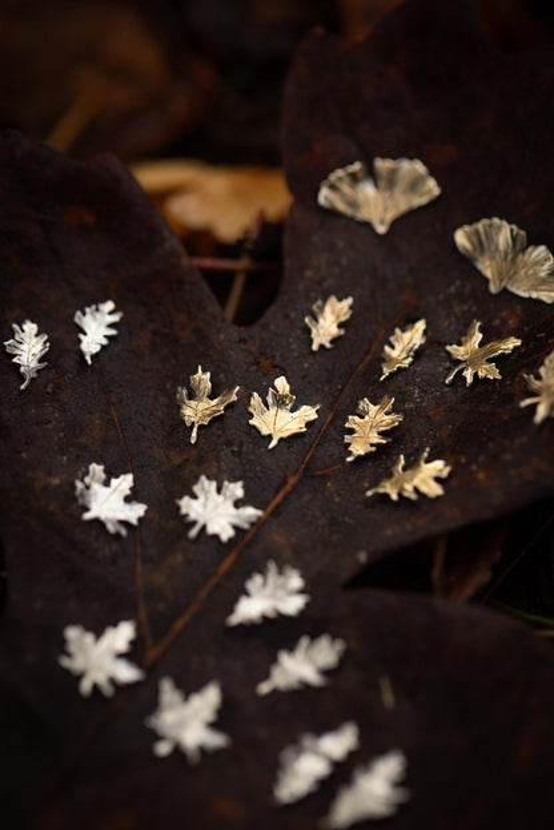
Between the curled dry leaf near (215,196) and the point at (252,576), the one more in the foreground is the point at (252,576).
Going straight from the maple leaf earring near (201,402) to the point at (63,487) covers 0.8 inches.
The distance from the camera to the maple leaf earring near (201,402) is 4.9 inches.
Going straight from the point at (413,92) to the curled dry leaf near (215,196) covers 2.1 inches.
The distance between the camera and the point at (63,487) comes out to 4.6 inches.
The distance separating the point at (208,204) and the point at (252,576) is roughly 3.5 inches.
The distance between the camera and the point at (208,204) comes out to 7.0 inches.
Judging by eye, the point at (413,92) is 5.5 inches from the camera.
